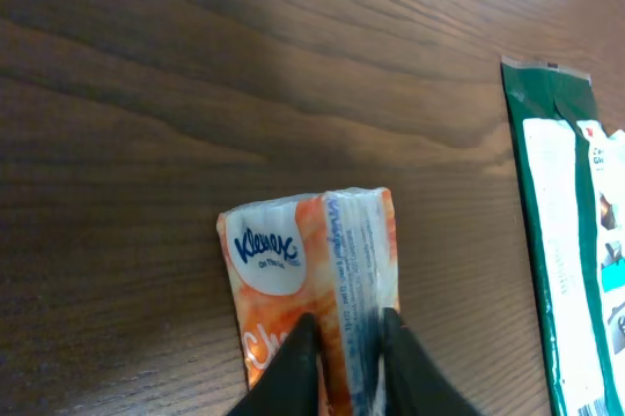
Query: Moving the green package near (x=561, y=143) away from the photo's centre by pulling: which side is the puller on, left or right?
Result: Right
Query: On which side should I place a label so it stays clear of the green package near (x=561, y=143), left or right?
Result: Left
Query: Pulled directly away from the camera, would the small orange-and-white tissue pack near (x=307, y=243) lead the way ahead of the green package near (x=561, y=143)?
Result: No
